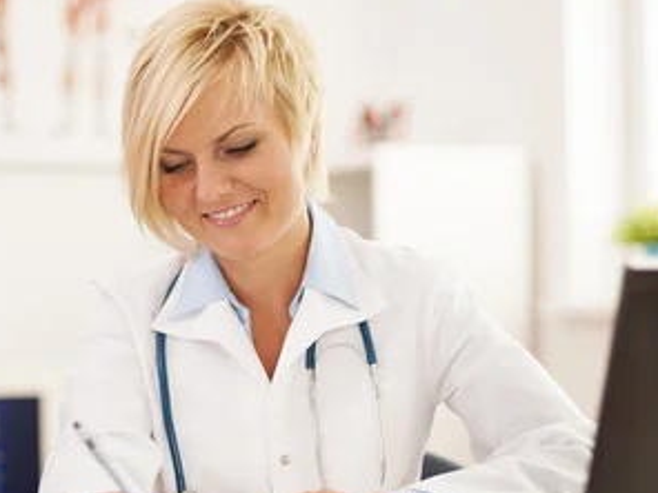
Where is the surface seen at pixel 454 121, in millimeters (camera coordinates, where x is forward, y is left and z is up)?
(4081, -398, 400)

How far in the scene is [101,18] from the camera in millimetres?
3897

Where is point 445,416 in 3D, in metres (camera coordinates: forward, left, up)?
(3.55, -0.32, -0.47)

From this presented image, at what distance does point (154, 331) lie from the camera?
174 centimetres

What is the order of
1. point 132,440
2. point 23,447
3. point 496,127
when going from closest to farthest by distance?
point 132,440 < point 23,447 < point 496,127

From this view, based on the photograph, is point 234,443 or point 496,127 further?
point 496,127

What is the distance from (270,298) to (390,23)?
2610mm

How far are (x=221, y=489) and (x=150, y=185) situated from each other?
0.43 metres

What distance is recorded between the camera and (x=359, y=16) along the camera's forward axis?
4274mm

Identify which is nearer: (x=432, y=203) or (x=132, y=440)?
(x=132, y=440)

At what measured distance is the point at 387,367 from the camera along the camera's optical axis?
1.79m

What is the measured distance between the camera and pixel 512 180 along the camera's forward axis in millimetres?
3676

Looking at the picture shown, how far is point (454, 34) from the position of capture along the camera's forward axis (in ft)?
13.4

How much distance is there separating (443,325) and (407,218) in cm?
173

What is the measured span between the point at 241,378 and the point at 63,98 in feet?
7.61

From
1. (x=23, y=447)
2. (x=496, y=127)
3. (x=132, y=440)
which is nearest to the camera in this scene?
(x=132, y=440)

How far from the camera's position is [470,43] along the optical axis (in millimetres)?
4017

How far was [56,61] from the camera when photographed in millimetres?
3840

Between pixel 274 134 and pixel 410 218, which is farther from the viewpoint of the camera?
pixel 410 218

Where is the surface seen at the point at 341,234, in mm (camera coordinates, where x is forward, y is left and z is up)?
(1905, -18, 18)

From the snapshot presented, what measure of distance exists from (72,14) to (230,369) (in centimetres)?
240

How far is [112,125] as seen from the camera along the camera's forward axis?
3879mm

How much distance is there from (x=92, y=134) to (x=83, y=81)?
167mm
